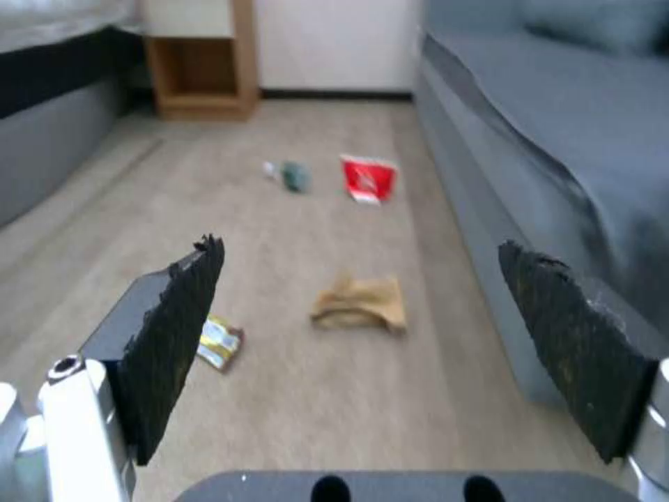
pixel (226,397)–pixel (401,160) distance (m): 0.917
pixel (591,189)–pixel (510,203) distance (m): 0.196
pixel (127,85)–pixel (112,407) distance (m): 1.966
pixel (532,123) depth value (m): 0.542
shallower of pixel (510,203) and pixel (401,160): pixel (510,203)
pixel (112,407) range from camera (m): 0.064
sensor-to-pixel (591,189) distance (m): 0.378
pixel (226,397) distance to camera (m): 0.549
